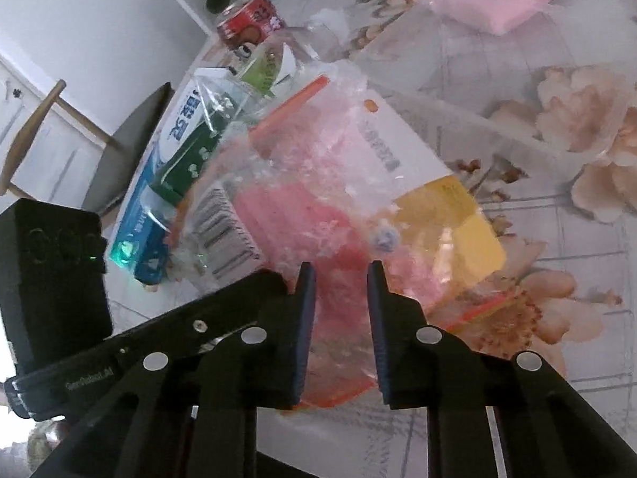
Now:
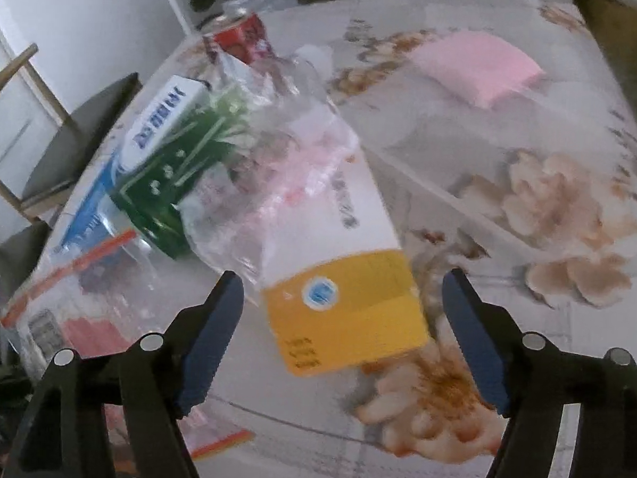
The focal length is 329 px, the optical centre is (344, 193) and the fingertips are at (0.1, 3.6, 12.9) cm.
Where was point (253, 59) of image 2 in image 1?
[267, 35]
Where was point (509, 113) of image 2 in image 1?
[530, 36]
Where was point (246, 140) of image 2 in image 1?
[273, 109]
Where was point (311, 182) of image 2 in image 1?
[342, 137]
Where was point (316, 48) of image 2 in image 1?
[329, 12]
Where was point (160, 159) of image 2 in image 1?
[195, 143]
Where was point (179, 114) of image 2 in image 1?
[208, 100]
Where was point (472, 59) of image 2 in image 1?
out of view
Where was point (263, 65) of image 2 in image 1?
[278, 37]
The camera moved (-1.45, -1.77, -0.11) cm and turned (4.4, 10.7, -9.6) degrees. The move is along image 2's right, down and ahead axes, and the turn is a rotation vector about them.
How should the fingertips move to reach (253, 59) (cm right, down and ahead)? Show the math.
Match in image 1: (267, 35)
Lens distortion: too large to triangulate
Estimated depth ≈ 28.3 cm
Right of the camera ≈ -8.6 cm
Down from the camera ≈ -12.6 cm
From the fingertips = (right, down, depth) - fingertips = (-8.6, -12.6, 28.3) - (0.1, 3.6, 12.9) = (-8.7, -16.2, 15.4) cm
Between the fingers? no
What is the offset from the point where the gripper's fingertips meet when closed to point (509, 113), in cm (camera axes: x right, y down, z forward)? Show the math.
Match in image 1: (530, 36)
Lens distortion: too large to triangulate
Estimated depth ≈ 23.7 cm
Right of the camera ≈ 13.4 cm
Down from the camera ≈ -6.5 cm
From the fingertips = (right, down, depth) - fingertips = (13.4, -6.5, 23.7) - (0.1, 3.6, 12.9) = (13.3, -10.1, 10.8) cm
Between the fingers? no
